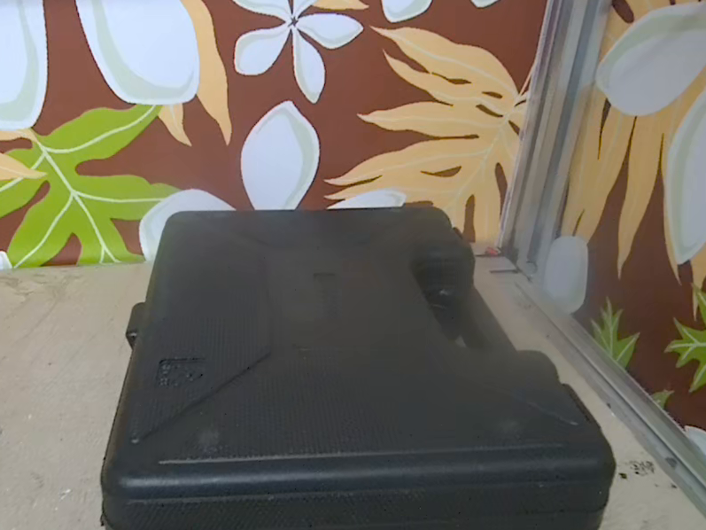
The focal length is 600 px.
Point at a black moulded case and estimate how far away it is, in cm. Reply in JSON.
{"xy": [341, 440], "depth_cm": 21.7}
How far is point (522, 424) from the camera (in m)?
0.224
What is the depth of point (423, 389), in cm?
24.0
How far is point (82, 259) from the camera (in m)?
0.516
